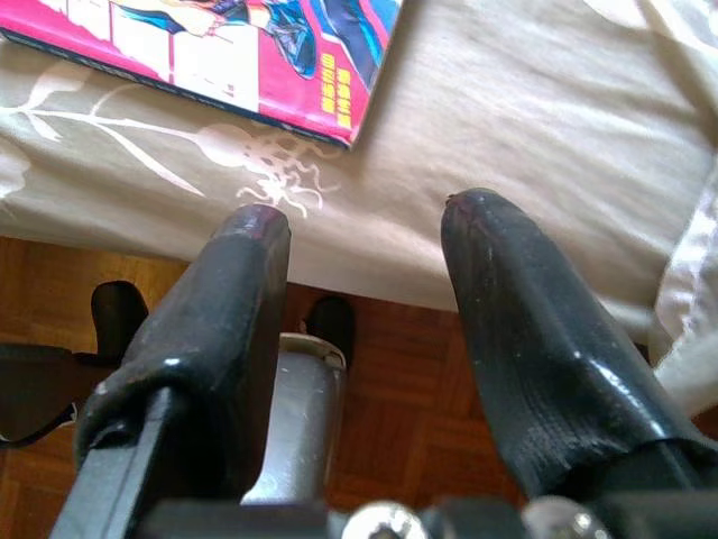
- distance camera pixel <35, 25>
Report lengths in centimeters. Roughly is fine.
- 23 cm.
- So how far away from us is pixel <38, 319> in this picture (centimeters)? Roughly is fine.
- I'd estimate 77 cm.
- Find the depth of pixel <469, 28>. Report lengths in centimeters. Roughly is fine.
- Approximately 23 cm.
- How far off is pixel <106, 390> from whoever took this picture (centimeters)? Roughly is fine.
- Maybe 6 cm.
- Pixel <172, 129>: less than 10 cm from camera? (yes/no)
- no
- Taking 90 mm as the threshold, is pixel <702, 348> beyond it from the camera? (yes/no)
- yes
